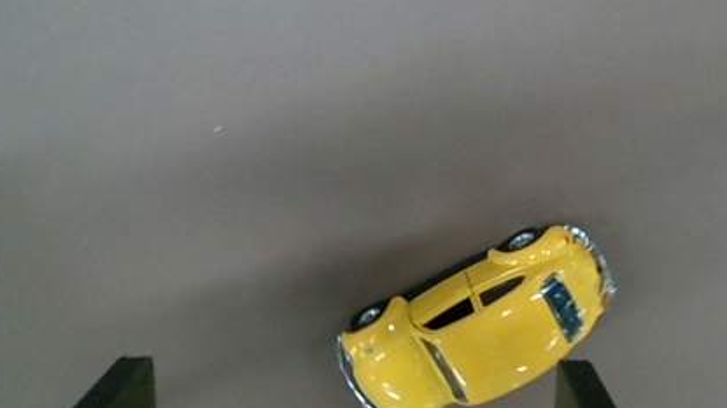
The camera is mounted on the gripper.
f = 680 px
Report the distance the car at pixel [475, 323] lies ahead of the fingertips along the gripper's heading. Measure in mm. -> 81mm.
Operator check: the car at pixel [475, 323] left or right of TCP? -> Right.
